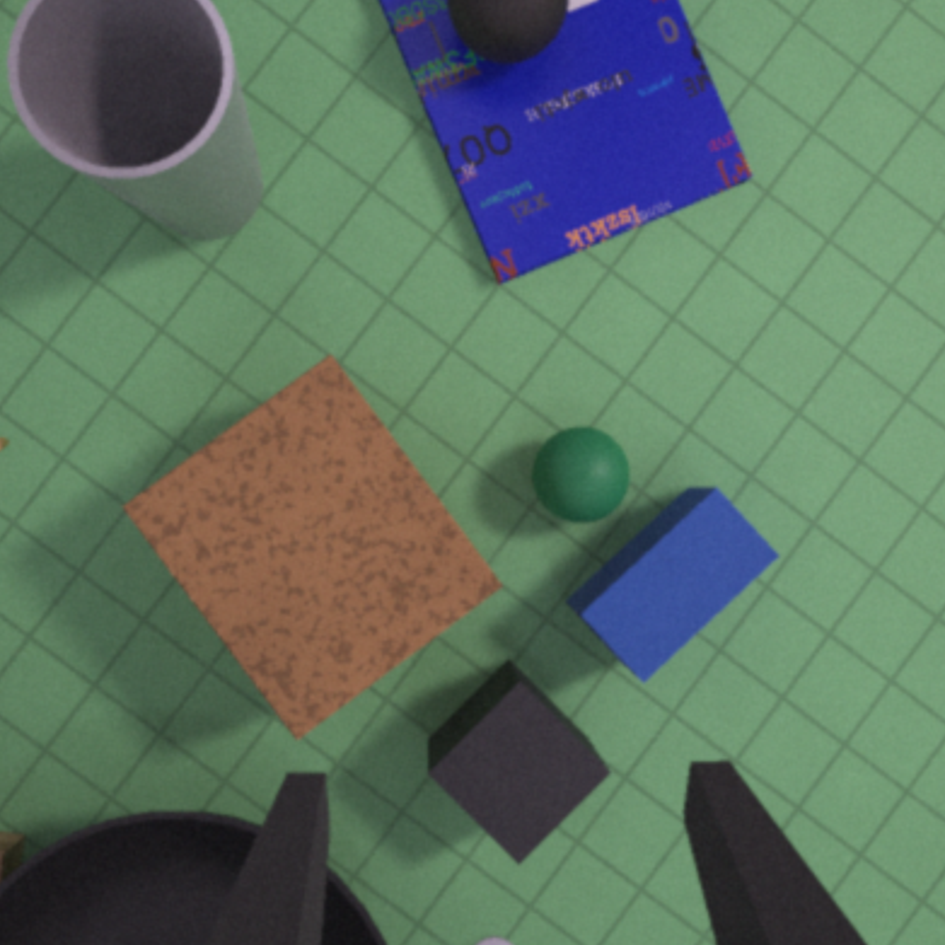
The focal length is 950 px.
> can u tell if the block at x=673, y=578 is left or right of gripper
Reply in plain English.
Easy: right.
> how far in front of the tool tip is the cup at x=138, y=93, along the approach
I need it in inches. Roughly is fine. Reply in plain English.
Estimated 12 inches.
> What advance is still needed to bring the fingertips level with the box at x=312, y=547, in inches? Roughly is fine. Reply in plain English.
I'd say 8 inches.
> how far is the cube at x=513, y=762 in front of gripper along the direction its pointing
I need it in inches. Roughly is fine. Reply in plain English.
About 7 inches, forward only.
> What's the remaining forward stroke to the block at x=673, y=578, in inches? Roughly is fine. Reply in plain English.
9 inches in the pointing direction.
